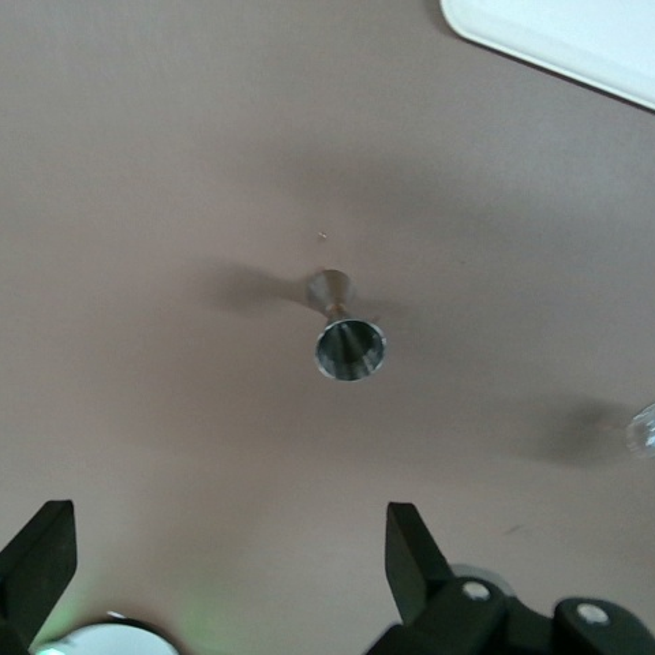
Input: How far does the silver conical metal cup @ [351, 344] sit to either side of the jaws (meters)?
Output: Best guess: 0.072 meters to the right.
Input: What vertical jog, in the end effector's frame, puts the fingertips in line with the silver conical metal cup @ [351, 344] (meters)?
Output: Move the gripper 0.036 meters up.
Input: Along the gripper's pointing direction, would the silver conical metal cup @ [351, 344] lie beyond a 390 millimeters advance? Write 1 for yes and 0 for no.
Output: 0
